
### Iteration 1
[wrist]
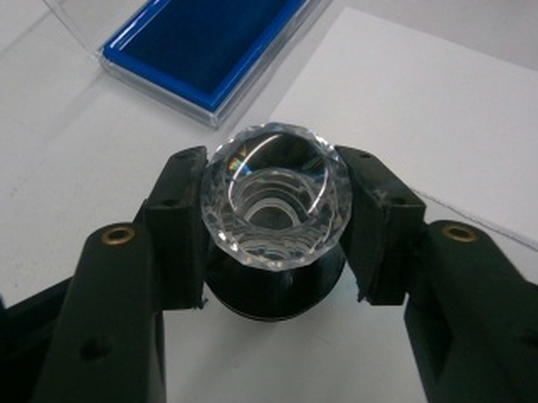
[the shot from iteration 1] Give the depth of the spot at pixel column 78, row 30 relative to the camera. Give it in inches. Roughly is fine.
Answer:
Approximately 9 inches

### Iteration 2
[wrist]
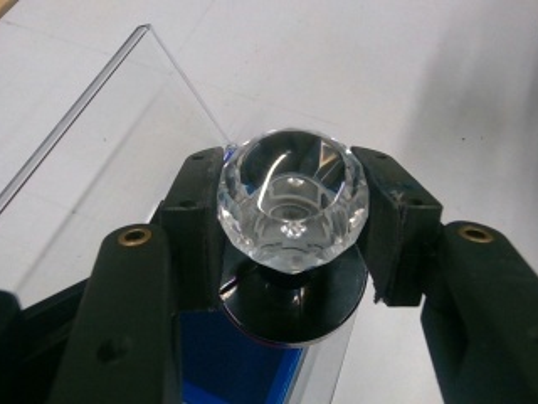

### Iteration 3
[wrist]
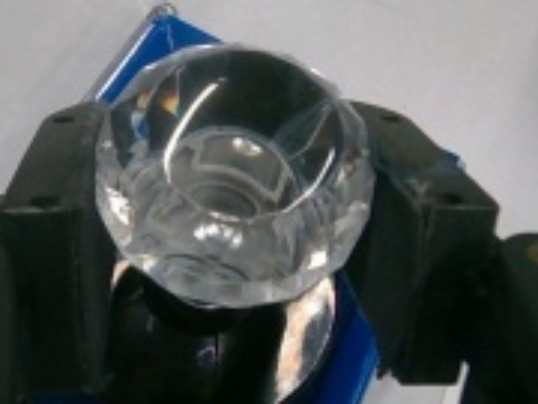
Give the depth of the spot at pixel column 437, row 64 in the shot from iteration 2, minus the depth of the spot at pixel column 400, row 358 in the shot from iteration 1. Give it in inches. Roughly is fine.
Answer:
4 inches

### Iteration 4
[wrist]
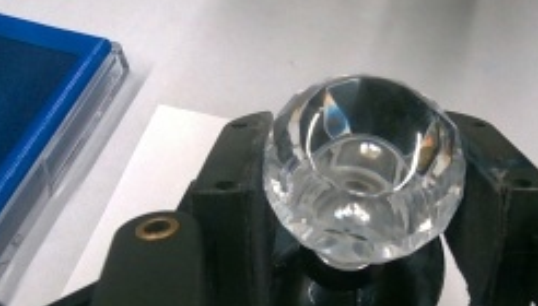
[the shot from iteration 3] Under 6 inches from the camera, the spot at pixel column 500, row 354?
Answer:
Yes
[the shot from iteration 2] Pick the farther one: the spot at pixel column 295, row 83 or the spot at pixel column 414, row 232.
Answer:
The spot at pixel column 295, row 83

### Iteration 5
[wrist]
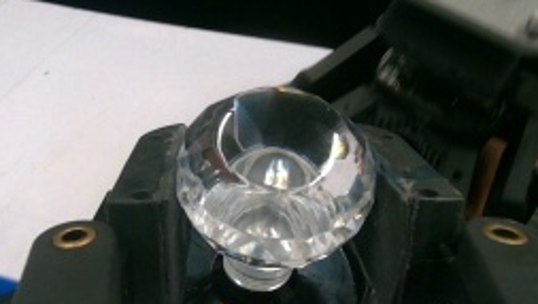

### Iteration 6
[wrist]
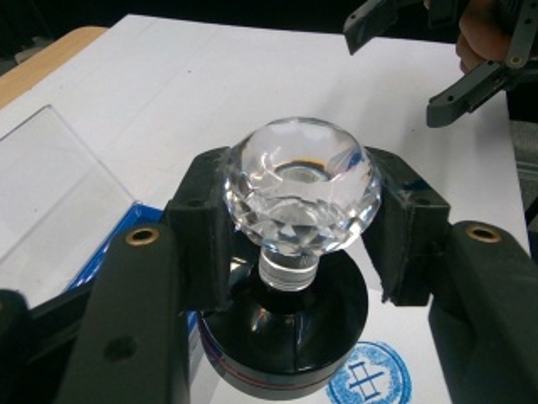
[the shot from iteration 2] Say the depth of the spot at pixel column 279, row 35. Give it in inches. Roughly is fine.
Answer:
Approximately 11 inches
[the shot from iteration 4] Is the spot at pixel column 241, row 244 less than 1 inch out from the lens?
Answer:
No
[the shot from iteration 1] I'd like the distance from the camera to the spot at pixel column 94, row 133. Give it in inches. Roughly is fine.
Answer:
Approximately 8 inches
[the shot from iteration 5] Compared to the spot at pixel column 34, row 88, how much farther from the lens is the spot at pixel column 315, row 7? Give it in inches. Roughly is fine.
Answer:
Approximately 15 inches
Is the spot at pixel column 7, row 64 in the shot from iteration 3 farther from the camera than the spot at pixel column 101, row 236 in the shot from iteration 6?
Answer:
No
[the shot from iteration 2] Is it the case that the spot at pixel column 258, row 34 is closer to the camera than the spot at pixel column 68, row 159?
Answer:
No
